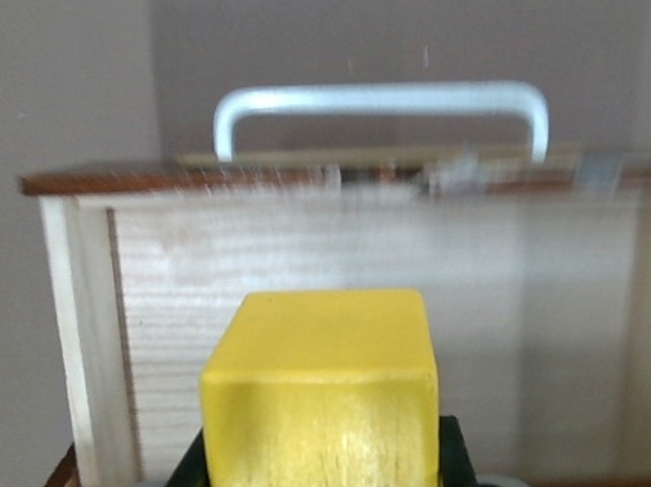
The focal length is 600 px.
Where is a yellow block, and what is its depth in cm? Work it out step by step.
Pixel: (319, 426)
Edge pixels: (204, 439), (438, 426)
Size in the image = √((438 - 204)² + (439 - 426)²) = 234 px
Real size ≈ 5.0 cm
Distance = focal length × real size / size in the image = 600 × 5.0 / 234 = 12.8 cm
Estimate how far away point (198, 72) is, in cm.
42.1
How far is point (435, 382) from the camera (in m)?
0.120
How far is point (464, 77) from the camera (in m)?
0.433
